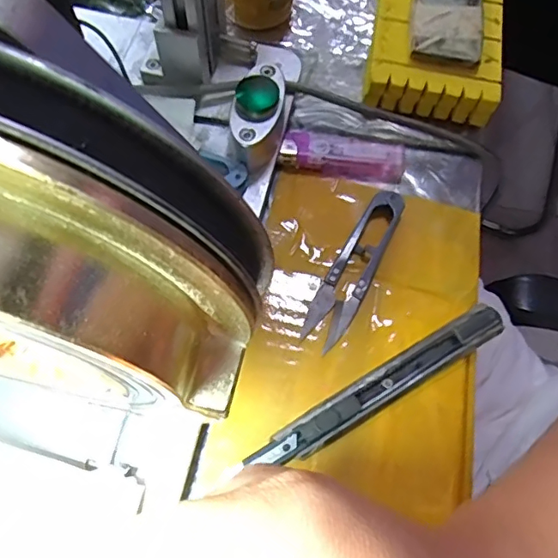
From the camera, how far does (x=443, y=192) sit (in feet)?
1.075

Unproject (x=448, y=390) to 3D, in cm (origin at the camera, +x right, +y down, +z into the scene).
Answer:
(8.7, 5.7, 27.3)

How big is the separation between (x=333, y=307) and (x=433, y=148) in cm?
13.4

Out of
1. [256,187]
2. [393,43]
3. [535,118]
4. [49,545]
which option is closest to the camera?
[49,545]

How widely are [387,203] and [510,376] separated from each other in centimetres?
17.8

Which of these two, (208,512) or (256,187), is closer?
(208,512)

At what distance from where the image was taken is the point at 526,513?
0.178 meters

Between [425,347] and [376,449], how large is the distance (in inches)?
2.24

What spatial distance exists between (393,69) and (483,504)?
0.256 meters

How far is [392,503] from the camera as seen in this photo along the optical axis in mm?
246

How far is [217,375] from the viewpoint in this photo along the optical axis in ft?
0.453

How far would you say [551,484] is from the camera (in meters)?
0.188

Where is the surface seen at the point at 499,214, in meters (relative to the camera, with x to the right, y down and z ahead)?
(0.487, -0.143, 1.180)

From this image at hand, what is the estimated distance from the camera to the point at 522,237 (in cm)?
119.3

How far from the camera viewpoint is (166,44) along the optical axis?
0.291 metres

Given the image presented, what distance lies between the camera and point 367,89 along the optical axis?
0.339 metres

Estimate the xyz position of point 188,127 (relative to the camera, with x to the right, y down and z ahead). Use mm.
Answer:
(-50, -84, 297)

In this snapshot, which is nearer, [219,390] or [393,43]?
[219,390]

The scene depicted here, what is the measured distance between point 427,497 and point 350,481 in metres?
0.038

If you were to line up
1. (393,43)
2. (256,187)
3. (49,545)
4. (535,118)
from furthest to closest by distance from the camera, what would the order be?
(535,118) → (393,43) → (256,187) → (49,545)

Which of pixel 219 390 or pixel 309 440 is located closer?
pixel 219 390

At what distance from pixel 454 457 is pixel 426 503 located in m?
0.028

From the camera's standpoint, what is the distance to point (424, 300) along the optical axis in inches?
11.60
